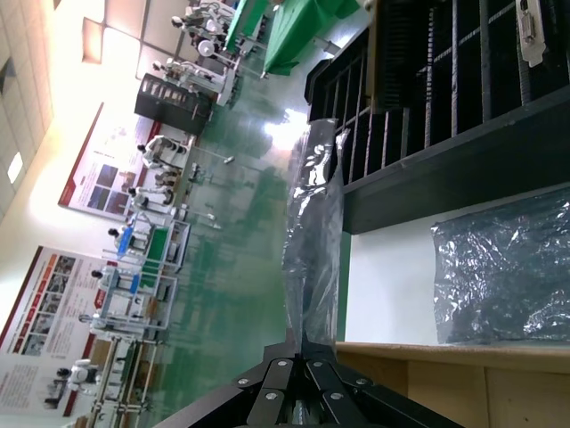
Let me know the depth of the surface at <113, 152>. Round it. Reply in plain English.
I'd say 280 inches.
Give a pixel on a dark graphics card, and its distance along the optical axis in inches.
I don't see the dark graphics card anywhere in the frame.
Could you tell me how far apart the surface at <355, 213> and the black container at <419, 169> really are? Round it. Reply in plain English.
I'd say 7 inches.
